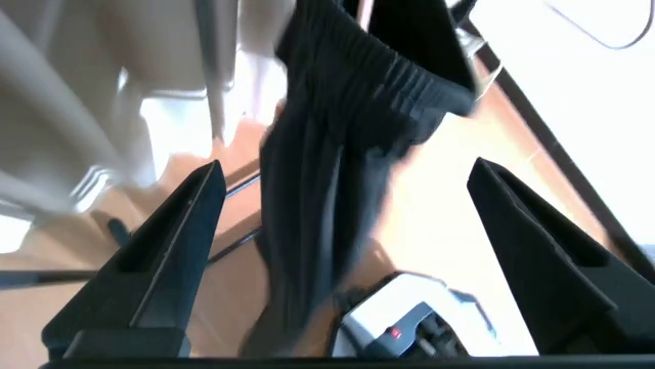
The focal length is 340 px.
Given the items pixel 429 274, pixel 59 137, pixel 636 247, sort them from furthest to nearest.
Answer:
pixel 636 247 → pixel 429 274 → pixel 59 137

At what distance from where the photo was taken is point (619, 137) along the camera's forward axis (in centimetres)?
137.3

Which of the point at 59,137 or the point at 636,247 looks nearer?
the point at 59,137

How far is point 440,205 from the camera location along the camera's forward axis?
4.594 feet

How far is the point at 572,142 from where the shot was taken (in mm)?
1544

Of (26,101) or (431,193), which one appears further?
(431,193)

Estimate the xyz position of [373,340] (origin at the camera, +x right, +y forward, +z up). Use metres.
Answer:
(0.137, 0.934, -0.434)

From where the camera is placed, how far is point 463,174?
1467mm

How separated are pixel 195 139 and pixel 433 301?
88.0 cm

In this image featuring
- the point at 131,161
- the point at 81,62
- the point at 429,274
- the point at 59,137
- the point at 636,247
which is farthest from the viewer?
the point at 636,247

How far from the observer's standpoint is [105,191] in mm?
1074

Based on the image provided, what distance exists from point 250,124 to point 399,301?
2.661ft

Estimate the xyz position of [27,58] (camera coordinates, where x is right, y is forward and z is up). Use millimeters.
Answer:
(-425, 479, 181)

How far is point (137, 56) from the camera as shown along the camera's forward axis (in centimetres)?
65.5

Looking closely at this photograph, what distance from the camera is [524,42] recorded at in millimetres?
1478

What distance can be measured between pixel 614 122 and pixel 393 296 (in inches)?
47.48

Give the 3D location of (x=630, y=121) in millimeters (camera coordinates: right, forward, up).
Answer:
(1213, 1313, 253)

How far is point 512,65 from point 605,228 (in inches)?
35.42

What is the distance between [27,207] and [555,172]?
2.072 meters

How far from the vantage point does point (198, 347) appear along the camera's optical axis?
1.037m

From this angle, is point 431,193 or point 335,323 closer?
point 335,323

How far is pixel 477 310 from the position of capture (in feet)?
3.488

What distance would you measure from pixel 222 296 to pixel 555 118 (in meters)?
1.631
